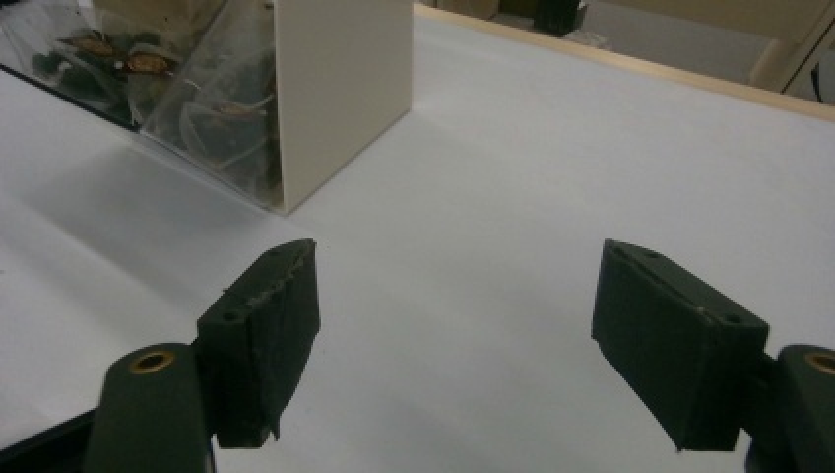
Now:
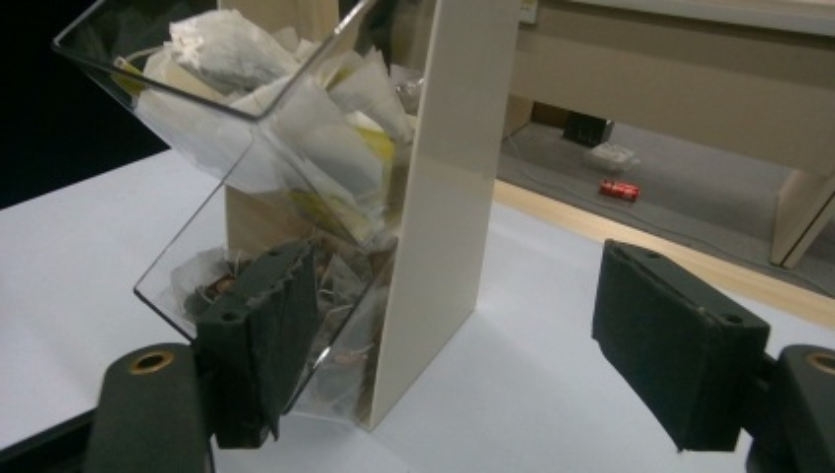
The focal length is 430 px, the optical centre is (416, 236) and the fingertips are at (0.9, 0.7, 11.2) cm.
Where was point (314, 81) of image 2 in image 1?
out of view
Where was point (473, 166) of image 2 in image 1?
out of view
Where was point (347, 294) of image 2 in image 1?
[224, 52]
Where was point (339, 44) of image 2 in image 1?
out of view
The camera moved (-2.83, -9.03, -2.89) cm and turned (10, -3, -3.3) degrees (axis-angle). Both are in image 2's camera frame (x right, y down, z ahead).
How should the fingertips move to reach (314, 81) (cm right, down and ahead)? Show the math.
In image 1: out of view, so can't triangulate
Depth ≈ 12.1 cm
Right of the camera = (x − centre x) × depth / focal length = (314 − 416) × 12.1 / 430 = -2.9 cm
Down from the camera = (y − centre y) × depth / focal length = (81 − 236) × 12.1 / 430 = -4.4 cm
From the fingertips = (right, down, depth) − fingertips = (-2.9, -4.4, 12.1) − (0.9, 0.7, 11.2) = (-3.8, -5.1, 0.9) cm
Would the fingertips close on that exact spot? no
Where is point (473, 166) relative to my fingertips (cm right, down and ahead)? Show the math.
In image 1: out of view, so can't triangulate
Depth ≈ 22.7 cm
Right of the camera = (x − centre x) × depth / focal length = (473 − 416) × 22.7 / 430 = 3.0 cm
Down from the camera = (y − centre y) × depth / focal length = (166 − 236) × 22.7 / 430 = -3.7 cm
From the fingertips = (right, down, depth) − fingertips = (3.0, -3.7, 22.7) − (0.9, 0.7, 11.2) = (2.1, -4.4, 11.5) cm
Would the fingertips close on that exact spot? no
